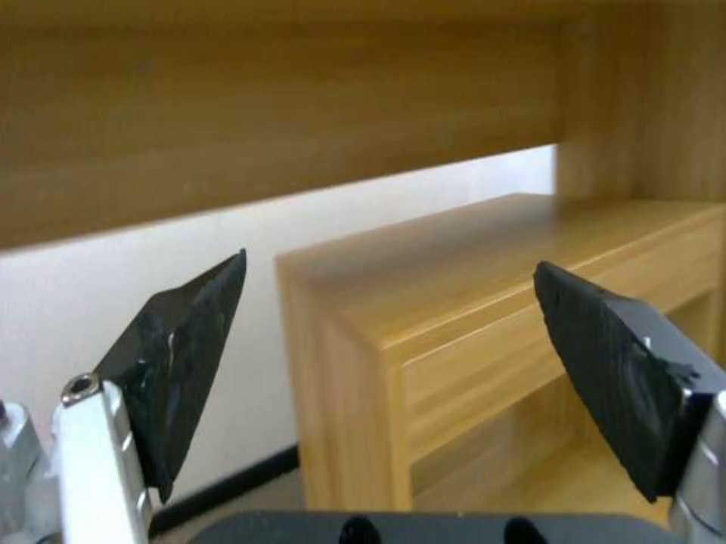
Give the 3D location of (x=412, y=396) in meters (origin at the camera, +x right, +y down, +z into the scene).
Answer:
(0.050, 0.091, 0.369)

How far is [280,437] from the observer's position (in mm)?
1019

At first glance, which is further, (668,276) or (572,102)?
(572,102)

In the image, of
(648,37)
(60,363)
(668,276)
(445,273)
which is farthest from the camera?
(60,363)

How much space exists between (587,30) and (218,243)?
86.8 cm

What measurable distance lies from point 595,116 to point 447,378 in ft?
2.09

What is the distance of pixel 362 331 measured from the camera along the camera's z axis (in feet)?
1.24

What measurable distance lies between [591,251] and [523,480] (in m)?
0.47

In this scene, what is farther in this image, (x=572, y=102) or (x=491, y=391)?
(x=572, y=102)

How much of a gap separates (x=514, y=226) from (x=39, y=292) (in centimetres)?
88.0

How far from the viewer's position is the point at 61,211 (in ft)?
1.33

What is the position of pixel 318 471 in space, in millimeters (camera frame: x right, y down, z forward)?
(-74, 252, 628)

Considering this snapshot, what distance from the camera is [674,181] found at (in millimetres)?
663

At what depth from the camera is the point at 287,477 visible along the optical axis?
1009 millimetres

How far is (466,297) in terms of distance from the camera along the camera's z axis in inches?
16.69

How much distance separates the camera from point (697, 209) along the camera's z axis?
1.908 ft

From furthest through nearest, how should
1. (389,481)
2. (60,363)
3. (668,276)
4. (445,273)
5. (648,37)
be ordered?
(60,363), (648,37), (668,276), (445,273), (389,481)

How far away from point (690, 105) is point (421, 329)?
617 mm

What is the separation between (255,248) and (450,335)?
0.64 m

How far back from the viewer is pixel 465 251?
0.56 metres

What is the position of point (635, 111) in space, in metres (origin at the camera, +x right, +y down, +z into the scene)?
(0.523, -0.235, 0.696)

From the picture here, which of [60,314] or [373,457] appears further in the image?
[60,314]

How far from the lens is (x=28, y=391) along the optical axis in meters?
0.74
